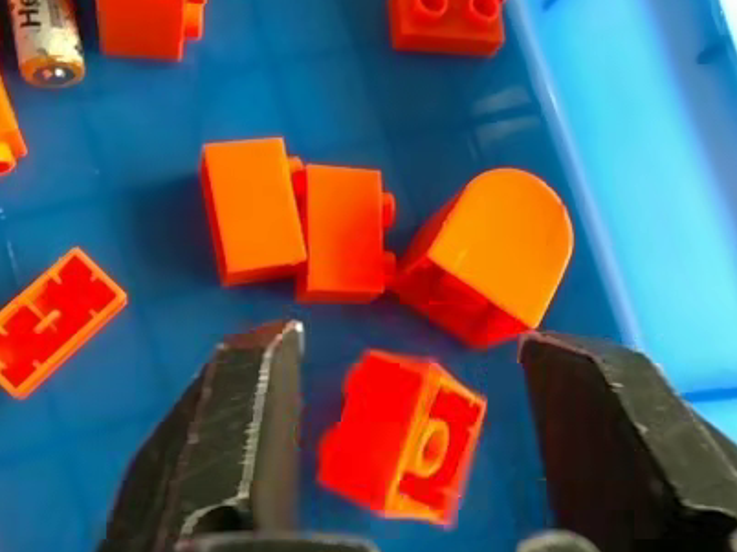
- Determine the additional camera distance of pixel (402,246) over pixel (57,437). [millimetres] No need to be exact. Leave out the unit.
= 35
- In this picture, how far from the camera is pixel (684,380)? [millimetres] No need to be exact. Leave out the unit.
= 182
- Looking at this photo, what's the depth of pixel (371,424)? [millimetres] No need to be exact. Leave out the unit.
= 154
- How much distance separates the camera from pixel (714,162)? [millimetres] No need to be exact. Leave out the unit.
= 164
